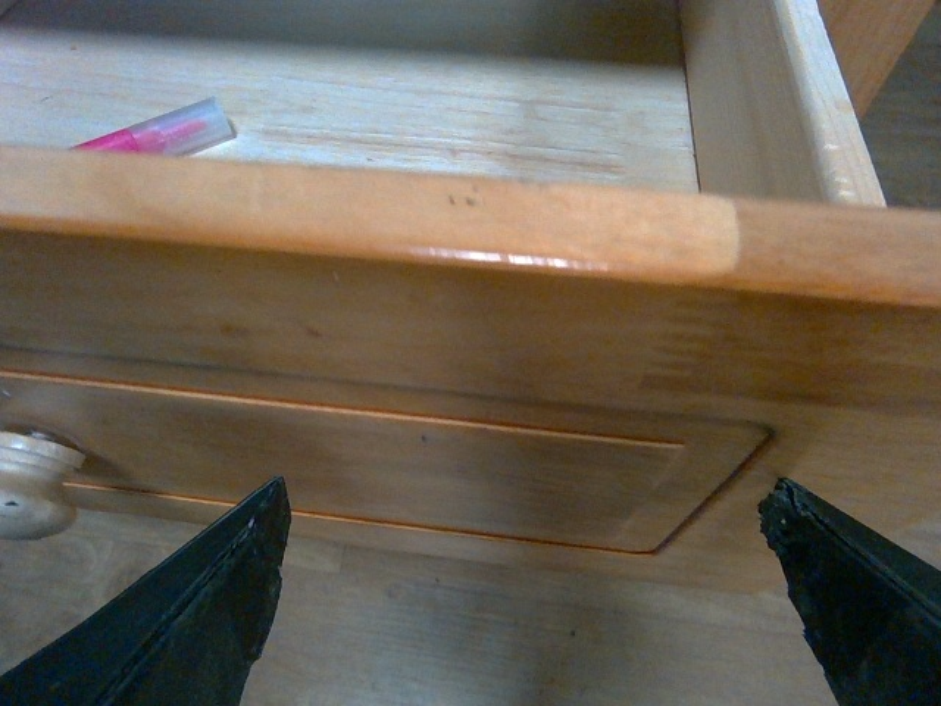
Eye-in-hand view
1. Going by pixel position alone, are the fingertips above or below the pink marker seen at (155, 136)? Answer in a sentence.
In the photo, the fingertips are below the pink marker seen at (155, 136).
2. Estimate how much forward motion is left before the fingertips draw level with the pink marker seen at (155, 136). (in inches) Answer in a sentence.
For the fingertips to be even with the pink marker seen at (155, 136), the arm must advance 6.4 in.
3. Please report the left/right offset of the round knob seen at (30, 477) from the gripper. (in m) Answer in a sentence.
The side offset from the fingertips to the round knob seen at (30, 477) works out to 0.098 m left.
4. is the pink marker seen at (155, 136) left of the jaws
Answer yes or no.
Yes.
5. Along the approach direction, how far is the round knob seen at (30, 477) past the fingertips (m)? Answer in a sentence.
The forward distance from the fingertips along the gripper's axis to the round knob seen at (30, 477) is 0.014 m.
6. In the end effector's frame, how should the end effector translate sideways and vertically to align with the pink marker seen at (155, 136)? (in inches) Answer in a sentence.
Aligning the claw with the pink marker seen at (155, 136) in the gripper's own frame takes 5.2 in left and 1.3 in up.
